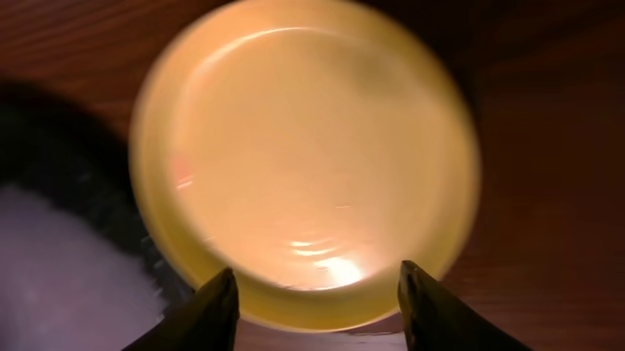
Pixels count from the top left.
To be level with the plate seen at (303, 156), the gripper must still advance 4.0 in.
